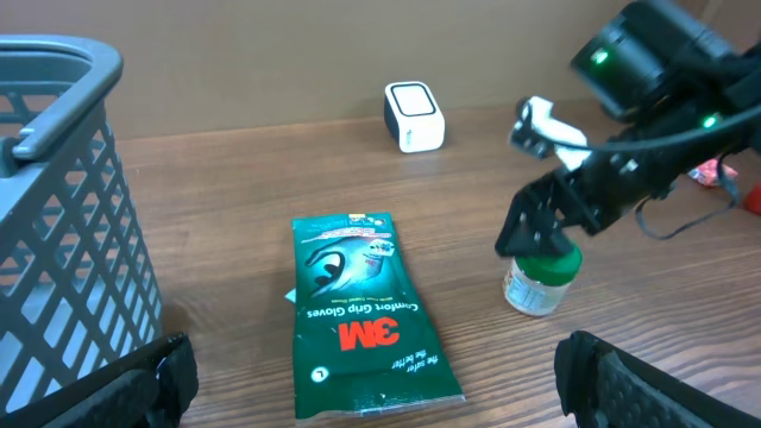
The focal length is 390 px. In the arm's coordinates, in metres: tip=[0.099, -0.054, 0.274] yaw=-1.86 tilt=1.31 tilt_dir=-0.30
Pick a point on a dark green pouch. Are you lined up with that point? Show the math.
Dark green pouch: pixel (371, 364)
Going straight down, the gripper lands: below the image
Error right in the image ≈ 0.003 m
Error up in the image ≈ 0.120 m
Image right, in the arm's axes = (cos(yaw), sin(yaw)) = (cos(-1.86), sin(-1.86)) = (-0.285, -0.958)
Image up, in the arm's axes = (-sin(yaw), cos(yaw)) = (0.958, -0.285)
Move = error right × image right + error up × image up = 0.003 × (-0.285, -0.958) + 0.120 × (0.958, -0.285) = (0.114, -0.037) m
New position = tip + move = (0.099, -0.054) + (0.114, -0.037) = (0.213, -0.091) m
Distance to move = √(0.114² + (-0.037)²) = 0.120 m
Lined up (within 0.02 m)? 0.120 ≥ 0.02, so no
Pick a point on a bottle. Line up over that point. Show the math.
Bottle: pixel (540, 277)
Going straight down, the gripper lands: below the image
Error right in the image ≈ 0.170 m
Error up in the image ≈ 0.202 m
Image right, in the arm's axes = (cos(yaw), sin(yaw)) = (cos(-1.86), sin(-1.86)) = (-0.285, -0.958)
Image up, in the arm's axes = (-sin(yaw), cos(yaw)) = (0.958, -0.285)
Move = error right × image right + error up × image up = 0.170 × (-0.285, -0.958) + 0.202 × (0.958, -0.285) = (0.145, -0.220) m
New position = tip + move = (0.099, -0.054) + (0.145, -0.220) = (0.244, -0.274) m
Distance to move = √(0.145² + (-0.220)²) = 0.263 m
Lined up before the move (within 0.02 m)? 0.263 ≥ 0.02, so no
